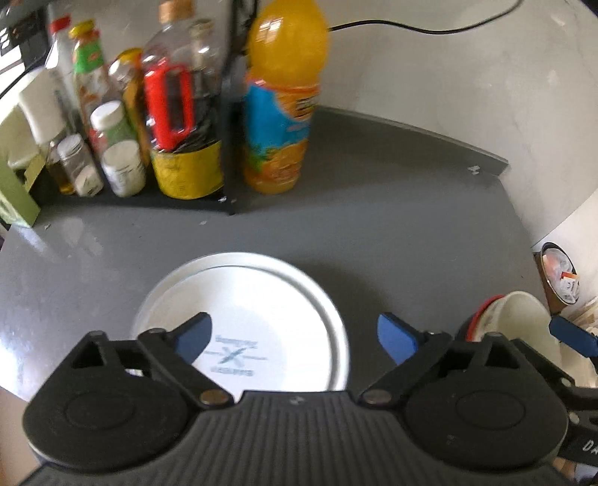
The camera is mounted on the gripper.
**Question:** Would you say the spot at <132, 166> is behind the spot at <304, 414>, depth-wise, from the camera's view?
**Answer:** Yes

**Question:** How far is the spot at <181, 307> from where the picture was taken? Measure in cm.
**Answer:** 27.0

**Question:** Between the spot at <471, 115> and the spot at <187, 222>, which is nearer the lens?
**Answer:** spot at <187, 222>

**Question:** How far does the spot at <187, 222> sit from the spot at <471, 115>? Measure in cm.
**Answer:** 54.7

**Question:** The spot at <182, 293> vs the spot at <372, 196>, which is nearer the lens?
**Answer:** spot at <182, 293>

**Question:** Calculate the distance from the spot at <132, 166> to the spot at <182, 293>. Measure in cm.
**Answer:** 18.9

